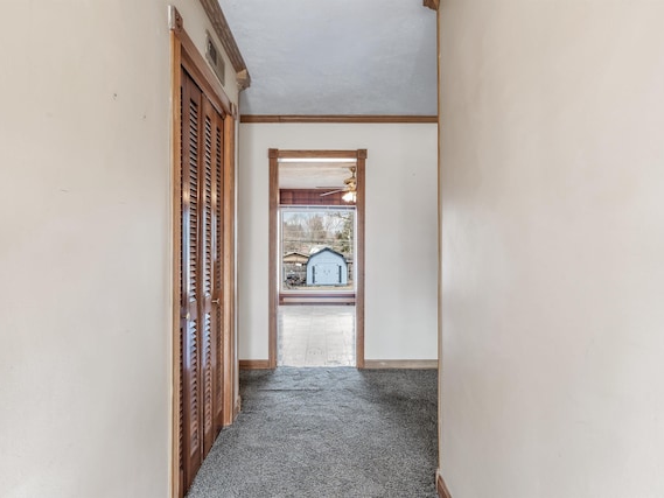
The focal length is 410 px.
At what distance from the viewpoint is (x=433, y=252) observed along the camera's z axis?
4.30m

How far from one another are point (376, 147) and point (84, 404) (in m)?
3.66

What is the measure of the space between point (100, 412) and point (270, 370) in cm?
300

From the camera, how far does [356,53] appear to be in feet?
9.32

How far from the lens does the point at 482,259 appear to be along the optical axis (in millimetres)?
1496

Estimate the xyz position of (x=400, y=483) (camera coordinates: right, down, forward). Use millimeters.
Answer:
(364, 1242, 2184)

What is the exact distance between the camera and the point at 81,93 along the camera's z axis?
3.54ft

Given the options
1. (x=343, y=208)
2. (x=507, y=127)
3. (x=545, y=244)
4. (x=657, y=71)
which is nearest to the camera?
(x=657, y=71)

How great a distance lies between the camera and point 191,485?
2114 millimetres

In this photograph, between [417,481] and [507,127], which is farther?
[417,481]

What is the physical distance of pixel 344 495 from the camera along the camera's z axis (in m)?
2.07

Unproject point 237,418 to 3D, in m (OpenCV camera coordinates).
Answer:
(-0.68, 1.22, 2.94)

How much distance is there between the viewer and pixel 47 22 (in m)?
0.95

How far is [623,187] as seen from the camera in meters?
0.76

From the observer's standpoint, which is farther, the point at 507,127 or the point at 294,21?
the point at 294,21

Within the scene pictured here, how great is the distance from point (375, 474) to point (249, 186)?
292 cm

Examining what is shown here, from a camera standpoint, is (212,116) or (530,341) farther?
(212,116)

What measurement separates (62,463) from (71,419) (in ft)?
0.34

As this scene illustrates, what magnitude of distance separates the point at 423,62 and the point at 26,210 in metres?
2.79

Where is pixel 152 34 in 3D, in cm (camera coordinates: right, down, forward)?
(-68, -81, 154)

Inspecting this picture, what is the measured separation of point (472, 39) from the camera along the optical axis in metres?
1.61

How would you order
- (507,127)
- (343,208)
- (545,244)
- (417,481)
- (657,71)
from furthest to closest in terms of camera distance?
(343,208) > (417,481) > (507,127) > (545,244) > (657,71)

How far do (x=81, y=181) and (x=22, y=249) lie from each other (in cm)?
28
